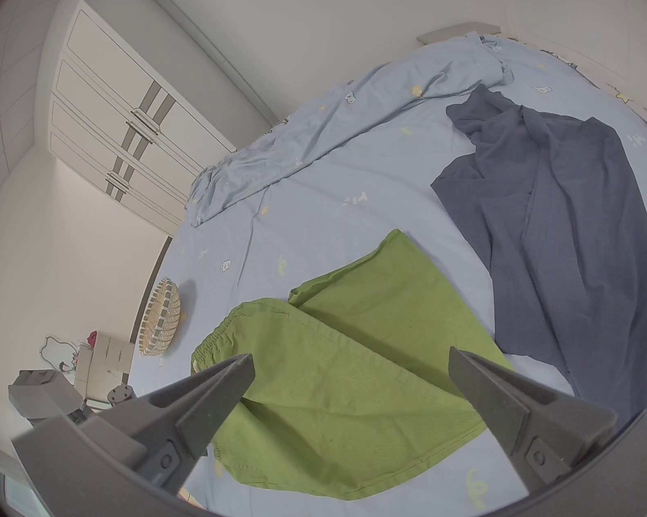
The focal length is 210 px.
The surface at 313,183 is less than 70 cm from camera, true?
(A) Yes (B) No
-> A
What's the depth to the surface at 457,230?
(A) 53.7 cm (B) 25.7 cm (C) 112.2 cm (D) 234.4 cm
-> B
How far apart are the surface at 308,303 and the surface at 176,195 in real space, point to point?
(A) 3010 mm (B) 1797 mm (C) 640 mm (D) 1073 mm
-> B
